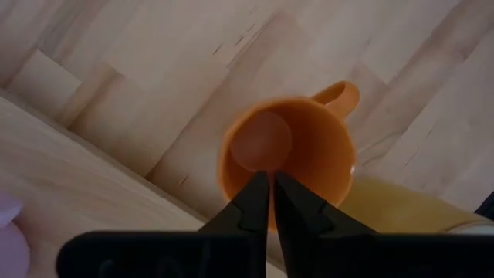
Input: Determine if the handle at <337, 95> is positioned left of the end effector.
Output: No
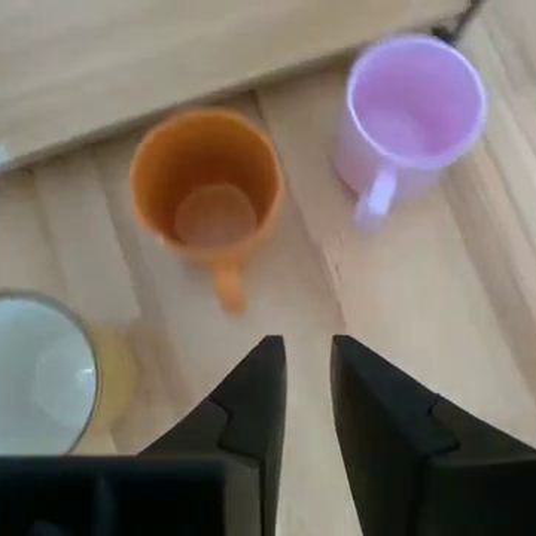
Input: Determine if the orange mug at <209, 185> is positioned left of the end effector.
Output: Yes
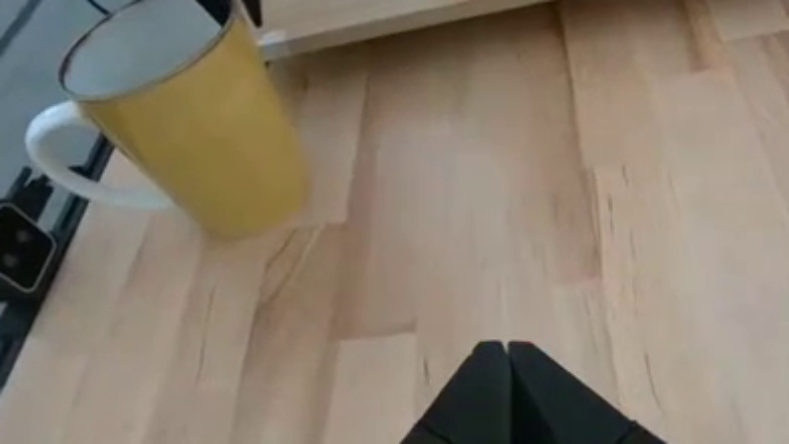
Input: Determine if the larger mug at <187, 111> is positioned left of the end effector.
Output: Yes
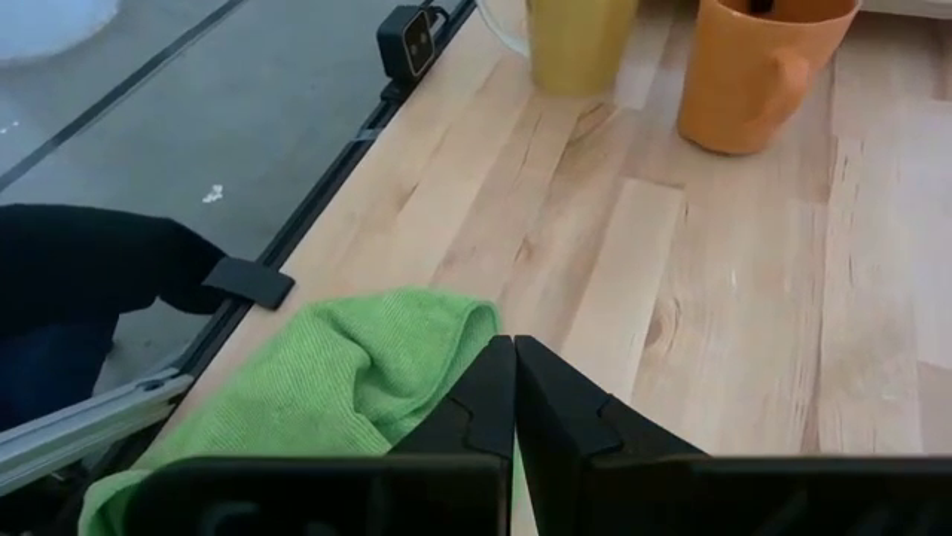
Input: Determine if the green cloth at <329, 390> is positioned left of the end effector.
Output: Yes
